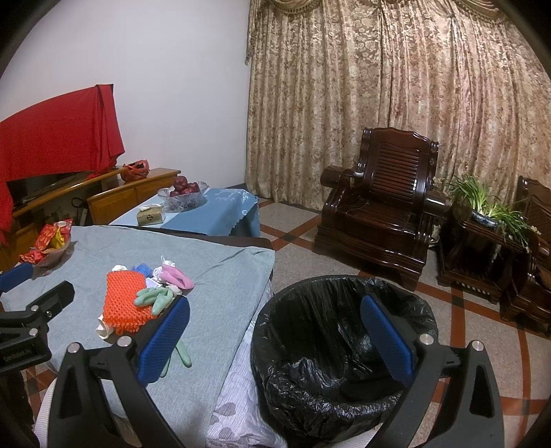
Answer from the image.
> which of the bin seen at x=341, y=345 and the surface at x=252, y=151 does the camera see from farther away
The surface at x=252, y=151
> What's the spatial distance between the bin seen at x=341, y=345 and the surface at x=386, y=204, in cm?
Around 147.8 cm
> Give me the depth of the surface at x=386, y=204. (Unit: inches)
Around 62.5 in
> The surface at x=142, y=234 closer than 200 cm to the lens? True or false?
True
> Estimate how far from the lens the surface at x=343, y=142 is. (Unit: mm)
Around 1947 mm
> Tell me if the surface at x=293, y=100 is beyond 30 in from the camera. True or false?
True
